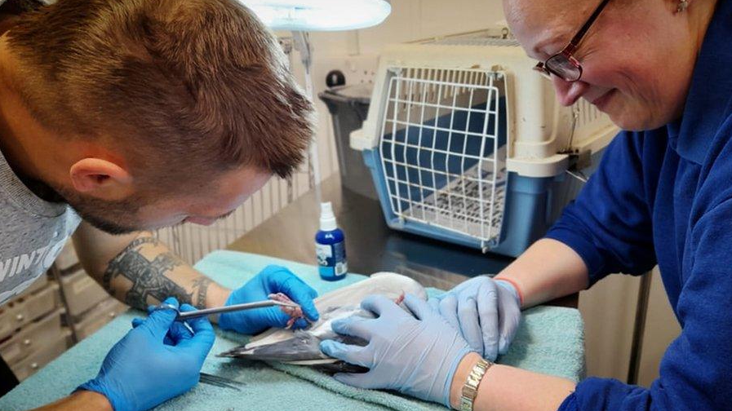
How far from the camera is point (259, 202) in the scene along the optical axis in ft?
7.00

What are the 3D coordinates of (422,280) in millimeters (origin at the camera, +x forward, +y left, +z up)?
(1160, -119, -158)

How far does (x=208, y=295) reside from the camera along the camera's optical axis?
1075 millimetres

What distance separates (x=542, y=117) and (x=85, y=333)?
180 cm

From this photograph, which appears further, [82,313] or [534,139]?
[82,313]

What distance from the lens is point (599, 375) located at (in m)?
1.81

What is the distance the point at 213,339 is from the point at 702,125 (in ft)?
2.57

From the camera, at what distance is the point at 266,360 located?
880mm

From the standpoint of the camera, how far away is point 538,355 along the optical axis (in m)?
0.87

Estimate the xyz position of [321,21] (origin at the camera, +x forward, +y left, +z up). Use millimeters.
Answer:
(1127, 93, 381)

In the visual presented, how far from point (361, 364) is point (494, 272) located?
457 millimetres

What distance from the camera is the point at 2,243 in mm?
759

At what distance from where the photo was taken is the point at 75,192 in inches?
29.8

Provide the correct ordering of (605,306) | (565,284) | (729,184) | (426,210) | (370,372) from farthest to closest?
(605,306) > (426,210) > (565,284) > (370,372) > (729,184)

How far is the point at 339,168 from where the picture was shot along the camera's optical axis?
5.66 feet

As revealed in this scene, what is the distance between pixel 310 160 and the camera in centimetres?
172

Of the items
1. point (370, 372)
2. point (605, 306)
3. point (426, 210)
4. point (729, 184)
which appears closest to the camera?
point (729, 184)

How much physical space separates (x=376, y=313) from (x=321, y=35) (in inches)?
54.5

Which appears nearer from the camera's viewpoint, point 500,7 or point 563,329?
point 563,329

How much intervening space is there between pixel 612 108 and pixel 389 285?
0.48m

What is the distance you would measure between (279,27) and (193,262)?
1.40 m

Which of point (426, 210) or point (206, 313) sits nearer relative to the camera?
point (206, 313)

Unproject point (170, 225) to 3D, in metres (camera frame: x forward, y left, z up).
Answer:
(0.83, 0.30, -0.03)
